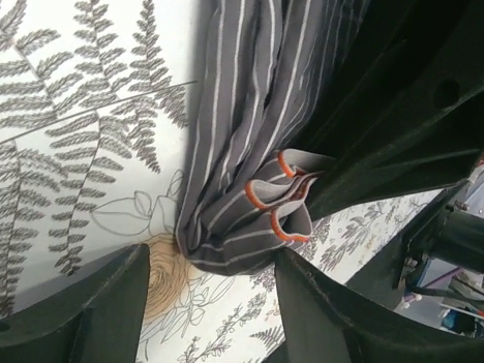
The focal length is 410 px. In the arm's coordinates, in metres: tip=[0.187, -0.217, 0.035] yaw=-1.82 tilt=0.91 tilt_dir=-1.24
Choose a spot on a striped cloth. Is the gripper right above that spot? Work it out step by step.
Striped cloth: pixel (290, 10)
Spot straight below the gripper: (180, 239)
Gap right in the picture ≈ 0.047 m
Gap up in the picture ≈ 0.082 m
Picture right, in the arm's axes = (cos(yaw), sin(yaw)) = (cos(-1.82), sin(-1.82)) = (-0.247, -0.969)
Picture up, in the arm's axes = (-sin(yaw), cos(yaw)) = (0.969, -0.247)
Move = gap right · picture right + gap up · picture up = 0.047 · (-0.247, -0.969) + 0.082 · (0.969, -0.247) = (0.068, -0.066) m
Goal = tip + move = (0.187, -0.217) + (0.068, -0.066) = (0.255, -0.283) m
Distance to move = √(0.068² + (-0.066)²) = 0.095 m
Lined up (within 0.02 m)? 0.095 ≥ 0.02, so no
